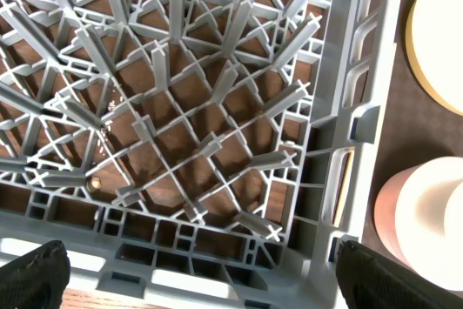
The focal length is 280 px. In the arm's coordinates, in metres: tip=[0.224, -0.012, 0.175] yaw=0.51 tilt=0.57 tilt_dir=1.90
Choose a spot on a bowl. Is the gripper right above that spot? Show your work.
Bowl: at (433, 218)
Spot straight below the gripper: (178, 211)
Gap right in the image ~ 0.201 m
Gap up in the image ~ -0.001 m
Image right, in the arm's axes = (cos(yaw), sin(yaw)) = (cos(0.51), sin(0.51)) = (0.873, 0.488)
Image up, in the arm's axes = (-sin(yaw), cos(yaw)) = (-0.488, 0.873)
Move = gap right * image right + gap up * image up = 0.201 * (0.873, 0.488) + (-0.001) * (-0.488, 0.873) = (0.176, 0.097) m
Goal = tip + move = (0.224, -0.012) + (0.176, 0.097) = (0.400, 0.085) m
Distance to move = sqrt(0.176**2 + 0.097**2) = 0.201 m
Lined up (within 0.02 m)? 0.201 >= 0.02, so no
